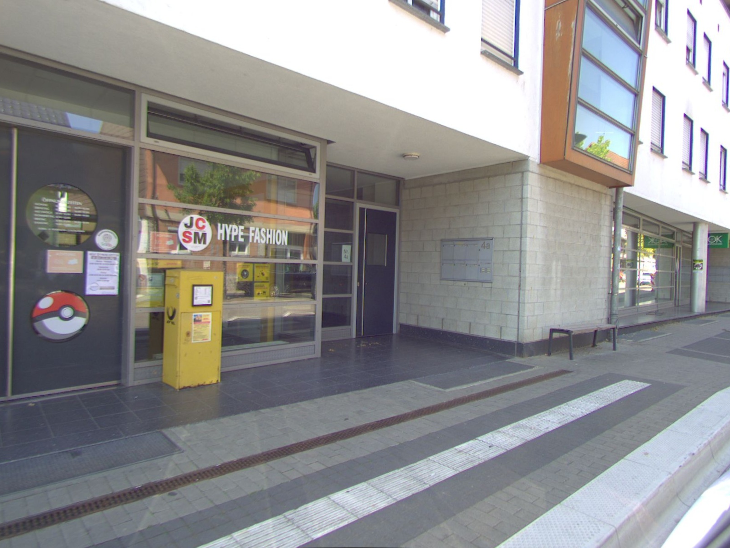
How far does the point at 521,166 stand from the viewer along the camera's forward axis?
722cm

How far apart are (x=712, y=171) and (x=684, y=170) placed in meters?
3.09

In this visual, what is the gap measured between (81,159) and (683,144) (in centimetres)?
1394

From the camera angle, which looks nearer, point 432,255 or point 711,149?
point 432,255

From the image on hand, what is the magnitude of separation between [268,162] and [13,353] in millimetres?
3338

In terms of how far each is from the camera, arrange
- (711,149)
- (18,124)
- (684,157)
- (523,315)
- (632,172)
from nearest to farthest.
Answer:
(18,124)
(523,315)
(632,172)
(684,157)
(711,149)

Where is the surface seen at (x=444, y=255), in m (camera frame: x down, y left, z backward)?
(-0.32, -1.45, -8.29)

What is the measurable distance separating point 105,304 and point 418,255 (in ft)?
18.5

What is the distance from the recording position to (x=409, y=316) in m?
8.99

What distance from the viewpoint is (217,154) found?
5307 millimetres

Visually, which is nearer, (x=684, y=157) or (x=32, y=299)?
(x=32, y=299)

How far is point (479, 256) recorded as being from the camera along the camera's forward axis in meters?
7.76

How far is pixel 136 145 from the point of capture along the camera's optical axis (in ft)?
15.3

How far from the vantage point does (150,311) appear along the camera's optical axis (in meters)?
4.83

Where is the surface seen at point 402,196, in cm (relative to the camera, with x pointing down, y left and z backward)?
(-149, -74, -908)

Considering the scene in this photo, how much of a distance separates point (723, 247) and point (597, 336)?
58.7 ft

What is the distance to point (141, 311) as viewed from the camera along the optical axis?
474 cm

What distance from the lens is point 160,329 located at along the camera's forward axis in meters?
4.89

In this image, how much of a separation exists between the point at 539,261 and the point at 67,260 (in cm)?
646

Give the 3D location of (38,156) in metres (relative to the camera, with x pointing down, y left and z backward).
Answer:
(-1.06, 3.07, -4.18)

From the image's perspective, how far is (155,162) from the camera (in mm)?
7083

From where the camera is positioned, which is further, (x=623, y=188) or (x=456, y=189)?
(x=623, y=188)

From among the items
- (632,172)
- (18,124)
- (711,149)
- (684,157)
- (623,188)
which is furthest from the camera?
(711,149)
